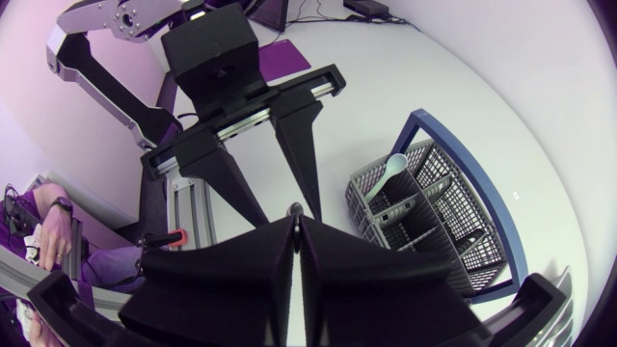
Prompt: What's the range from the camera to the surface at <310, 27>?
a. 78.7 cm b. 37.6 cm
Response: a.

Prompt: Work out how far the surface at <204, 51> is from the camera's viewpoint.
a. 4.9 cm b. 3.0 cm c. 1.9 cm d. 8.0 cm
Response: d.

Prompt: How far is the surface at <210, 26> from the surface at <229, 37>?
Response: 1.2 cm.

